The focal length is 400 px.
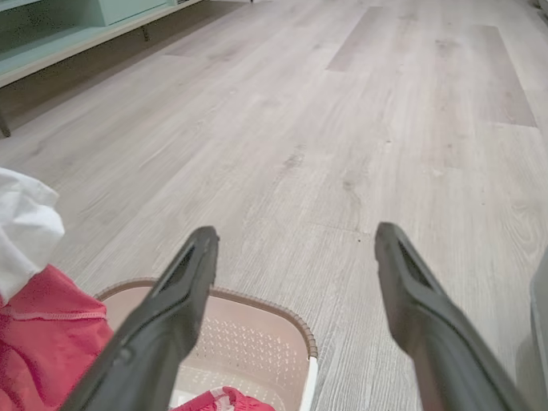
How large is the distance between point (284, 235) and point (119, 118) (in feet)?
2.527

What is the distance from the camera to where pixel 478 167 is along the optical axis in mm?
990

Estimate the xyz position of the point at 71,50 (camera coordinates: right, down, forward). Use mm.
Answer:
(-676, -517, 1318)

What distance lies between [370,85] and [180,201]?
0.872 meters

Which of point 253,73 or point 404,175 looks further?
point 253,73

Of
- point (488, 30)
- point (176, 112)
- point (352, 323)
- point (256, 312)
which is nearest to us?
point (256, 312)

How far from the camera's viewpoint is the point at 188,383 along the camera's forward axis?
0.576 m

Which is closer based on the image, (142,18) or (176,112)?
(176,112)

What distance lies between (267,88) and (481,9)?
1779mm

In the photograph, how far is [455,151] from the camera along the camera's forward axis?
1.052m

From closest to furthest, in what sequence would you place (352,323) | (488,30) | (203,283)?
(203,283) → (352,323) → (488,30)

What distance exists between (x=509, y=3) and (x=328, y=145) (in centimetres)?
226.9

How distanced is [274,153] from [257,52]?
88.9 cm

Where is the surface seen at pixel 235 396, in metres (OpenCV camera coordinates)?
(-0.047, 0.235, 0.514)

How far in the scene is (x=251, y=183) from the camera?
0.974 metres

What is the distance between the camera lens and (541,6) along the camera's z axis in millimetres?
2186

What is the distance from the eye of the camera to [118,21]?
1.483 meters

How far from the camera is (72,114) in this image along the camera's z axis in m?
1.320

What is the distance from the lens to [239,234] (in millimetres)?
840

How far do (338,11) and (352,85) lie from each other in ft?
3.909

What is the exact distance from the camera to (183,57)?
174.3cm

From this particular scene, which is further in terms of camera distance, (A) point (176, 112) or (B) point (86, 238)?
(A) point (176, 112)

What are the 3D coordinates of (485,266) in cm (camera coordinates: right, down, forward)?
(39.5, 11.4, 73.7)
